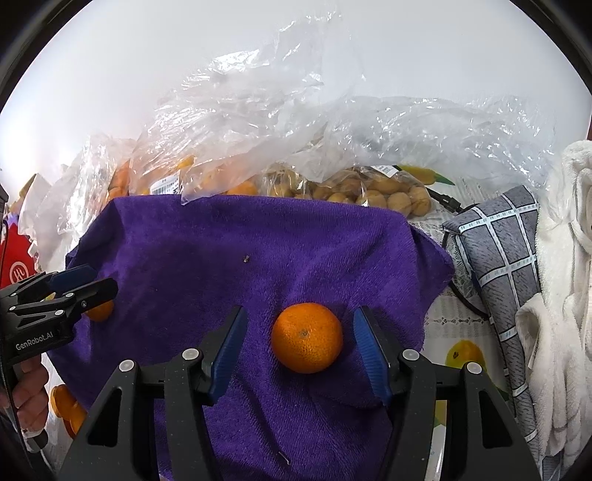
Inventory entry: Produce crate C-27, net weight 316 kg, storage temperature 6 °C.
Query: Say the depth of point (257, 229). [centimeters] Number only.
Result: 18.2
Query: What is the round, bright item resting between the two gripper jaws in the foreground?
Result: An orange
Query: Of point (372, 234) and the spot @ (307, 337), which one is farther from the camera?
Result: point (372, 234)
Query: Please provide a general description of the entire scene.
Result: A purple cloth is spread across a surface, with a single orange fruit lying on it between the jaws of a gripper. Behind it are clear plastic bags containing orange fruit and brown, rounded items, while a grey checked cloth and a white fabric item lie to the right. At the left edge, a hand is visible beside another black gripper device.
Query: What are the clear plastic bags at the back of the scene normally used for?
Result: Holding and carrying goods
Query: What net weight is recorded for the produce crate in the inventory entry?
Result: The recorded net weight of the produce crate is 316 kg.
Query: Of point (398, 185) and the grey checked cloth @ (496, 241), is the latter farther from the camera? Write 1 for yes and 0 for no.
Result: 0
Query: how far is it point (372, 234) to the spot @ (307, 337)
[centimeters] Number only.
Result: 8.3
